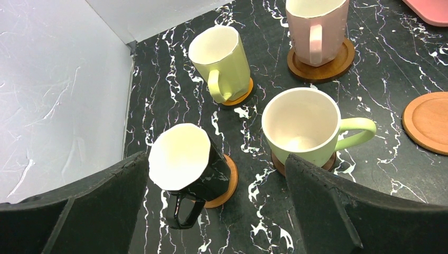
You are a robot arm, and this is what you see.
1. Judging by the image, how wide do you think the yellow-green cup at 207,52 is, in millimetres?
Approximately 75 millimetres.
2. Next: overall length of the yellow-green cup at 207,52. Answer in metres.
Approximately 0.124 metres.
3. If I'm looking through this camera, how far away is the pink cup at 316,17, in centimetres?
Approximately 29.3 centimetres.
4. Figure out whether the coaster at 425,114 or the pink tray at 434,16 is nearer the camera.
The coaster.
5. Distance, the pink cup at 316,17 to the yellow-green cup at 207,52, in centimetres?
Approximately 16.4 centimetres.
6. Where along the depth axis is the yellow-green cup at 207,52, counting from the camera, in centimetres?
Approximately 36.6 centimetres.
